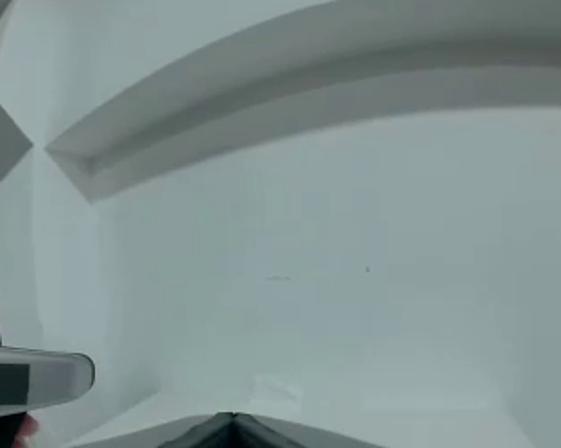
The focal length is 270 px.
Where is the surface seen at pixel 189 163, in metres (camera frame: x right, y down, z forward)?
(-0.214, -0.149, 0.631)

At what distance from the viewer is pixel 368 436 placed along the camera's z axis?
36.8 centimetres

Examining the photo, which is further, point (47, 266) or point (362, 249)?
point (47, 266)

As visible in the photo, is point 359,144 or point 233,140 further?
point 233,140

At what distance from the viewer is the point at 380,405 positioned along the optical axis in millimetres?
441

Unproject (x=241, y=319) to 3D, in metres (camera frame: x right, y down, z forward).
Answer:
(-0.082, 0.203, 0.547)

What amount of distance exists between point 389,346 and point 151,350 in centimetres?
57.7

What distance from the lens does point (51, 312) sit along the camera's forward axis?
1.759ft

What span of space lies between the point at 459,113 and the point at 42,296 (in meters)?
1.028

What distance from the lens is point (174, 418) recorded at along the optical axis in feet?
1.464

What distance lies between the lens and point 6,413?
0.064 m

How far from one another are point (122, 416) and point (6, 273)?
2.004 feet

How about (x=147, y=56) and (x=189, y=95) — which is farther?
(x=189, y=95)

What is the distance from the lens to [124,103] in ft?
1.832

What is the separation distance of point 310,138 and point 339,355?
0.430m

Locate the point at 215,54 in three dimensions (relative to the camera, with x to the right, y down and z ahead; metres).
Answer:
(-0.115, -0.334, 0.494)

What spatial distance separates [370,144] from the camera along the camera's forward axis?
518 millimetres

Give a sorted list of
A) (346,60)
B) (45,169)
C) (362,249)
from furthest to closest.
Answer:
(45,169), (346,60), (362,249)

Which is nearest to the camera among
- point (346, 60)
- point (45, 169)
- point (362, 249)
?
point (362, 249)

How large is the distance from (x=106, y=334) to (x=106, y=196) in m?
0.420

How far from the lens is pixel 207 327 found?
568mm

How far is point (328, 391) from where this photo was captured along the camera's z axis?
47.4cm

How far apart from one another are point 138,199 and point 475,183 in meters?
0.756
